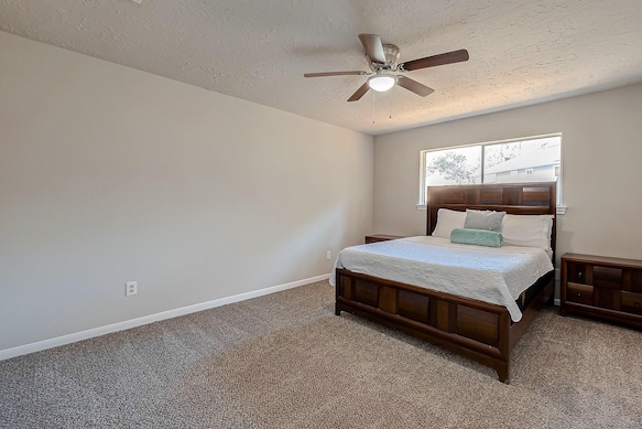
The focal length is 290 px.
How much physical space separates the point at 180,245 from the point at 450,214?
11.3ft

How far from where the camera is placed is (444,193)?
435 cm

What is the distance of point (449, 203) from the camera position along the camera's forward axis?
169 inches

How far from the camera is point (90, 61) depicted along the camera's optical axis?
2434 millimetres

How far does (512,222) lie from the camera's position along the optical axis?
3.54 m

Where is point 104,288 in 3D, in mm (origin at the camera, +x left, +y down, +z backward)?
(1918, 649, -2592)

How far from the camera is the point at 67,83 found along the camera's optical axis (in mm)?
2341

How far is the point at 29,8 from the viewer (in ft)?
5.96

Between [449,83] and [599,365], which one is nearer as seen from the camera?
[599,365]

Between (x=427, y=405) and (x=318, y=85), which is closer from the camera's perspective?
(x=427, y=405)

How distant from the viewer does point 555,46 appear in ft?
7.43

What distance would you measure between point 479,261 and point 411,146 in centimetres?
280

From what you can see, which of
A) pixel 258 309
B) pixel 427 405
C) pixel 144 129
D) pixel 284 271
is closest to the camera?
pixel 427 405

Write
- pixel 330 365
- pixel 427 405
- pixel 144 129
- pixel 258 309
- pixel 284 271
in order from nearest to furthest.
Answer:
1. pixel 427 405
2. pixel 330 365
3. pixel 144 129
4. pixel 258 309
5. pixel 284 271

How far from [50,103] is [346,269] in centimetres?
293

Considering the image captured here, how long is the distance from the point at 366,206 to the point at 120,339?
3892 mm

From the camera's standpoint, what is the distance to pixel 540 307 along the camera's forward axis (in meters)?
2.92

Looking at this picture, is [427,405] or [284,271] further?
[284,271]

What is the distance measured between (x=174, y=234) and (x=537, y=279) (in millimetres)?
3519

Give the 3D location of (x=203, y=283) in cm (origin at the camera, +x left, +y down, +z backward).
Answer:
(129, 75, -322)

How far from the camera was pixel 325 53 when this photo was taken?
7.69 feet

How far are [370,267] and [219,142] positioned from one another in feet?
6.96

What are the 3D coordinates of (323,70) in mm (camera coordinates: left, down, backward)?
(-20, -1319, -2653)
